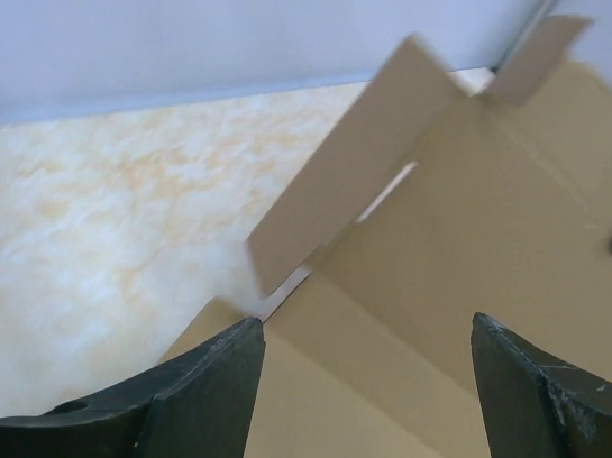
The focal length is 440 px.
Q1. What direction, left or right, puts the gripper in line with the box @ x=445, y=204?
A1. right

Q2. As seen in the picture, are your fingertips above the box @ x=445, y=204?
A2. no

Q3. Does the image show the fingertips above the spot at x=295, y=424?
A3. yes

